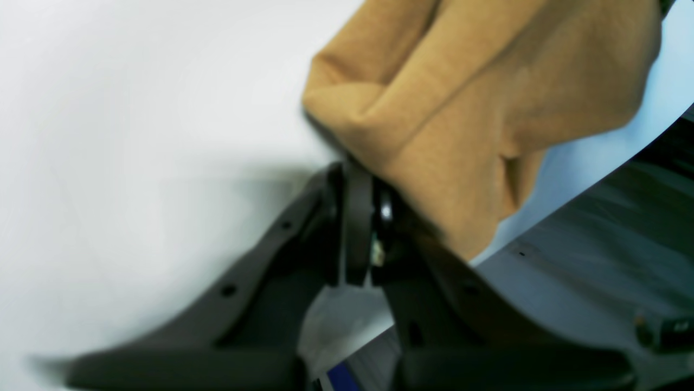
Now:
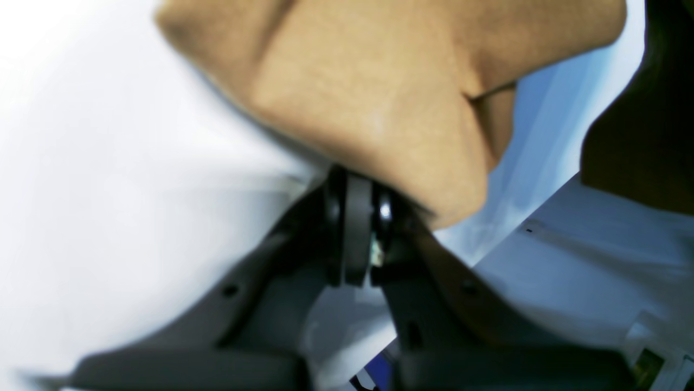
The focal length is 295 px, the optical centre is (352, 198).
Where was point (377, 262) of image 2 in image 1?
on the gripper
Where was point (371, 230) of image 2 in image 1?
on the gripper
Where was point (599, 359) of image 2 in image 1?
on the gripper
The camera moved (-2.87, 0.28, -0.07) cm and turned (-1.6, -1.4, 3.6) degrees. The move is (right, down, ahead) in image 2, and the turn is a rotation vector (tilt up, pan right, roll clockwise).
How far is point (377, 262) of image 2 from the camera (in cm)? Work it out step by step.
Match in image 1: it moves with the camera, so can't triangulate
Depth: about 10.0 cm
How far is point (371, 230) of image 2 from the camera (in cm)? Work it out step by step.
Match in image 1: it moves with the camera, so can't triangulate
Depth: about 9.5 cm
